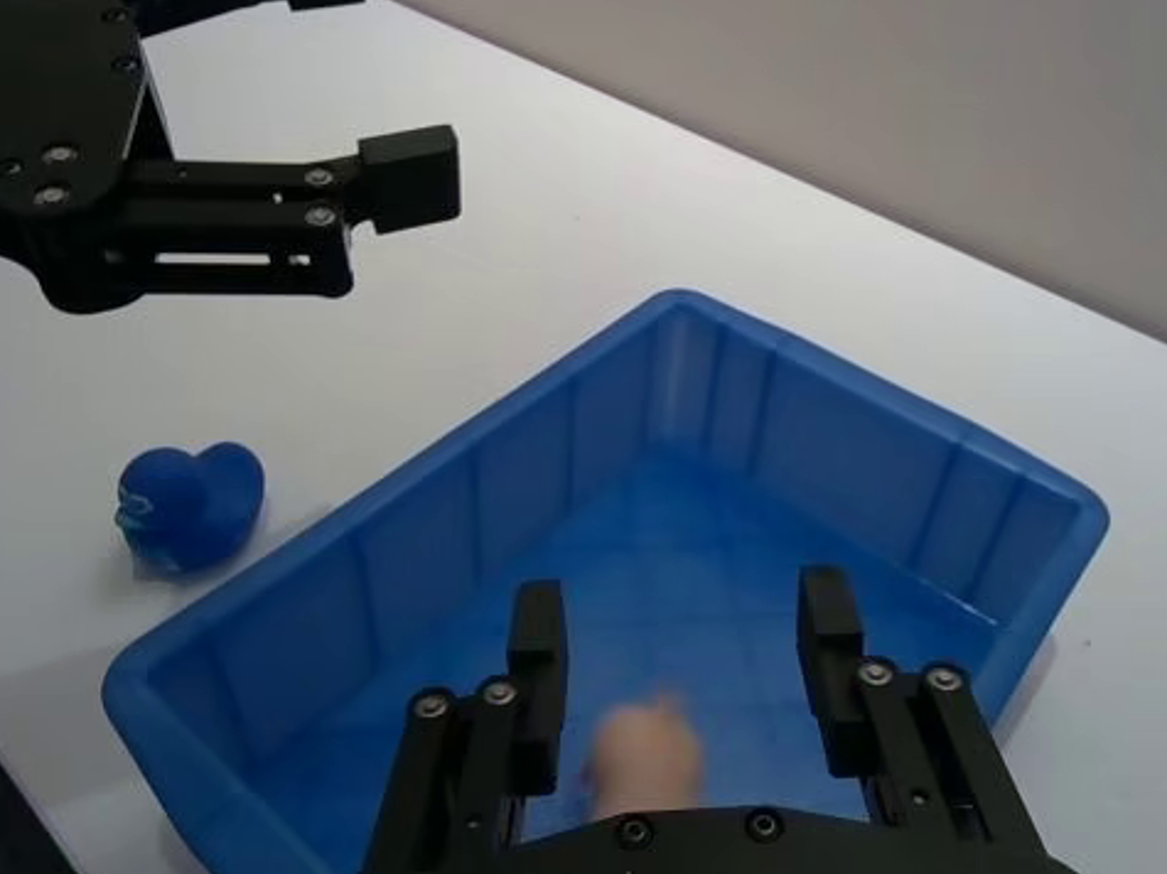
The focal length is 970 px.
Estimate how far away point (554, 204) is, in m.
0.570
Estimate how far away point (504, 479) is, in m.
0.329
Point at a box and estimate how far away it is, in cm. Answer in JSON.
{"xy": [878, 389], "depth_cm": 34.7}
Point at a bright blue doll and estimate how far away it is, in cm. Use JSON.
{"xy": [192, 502], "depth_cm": 33.4}
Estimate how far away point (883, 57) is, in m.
0.557
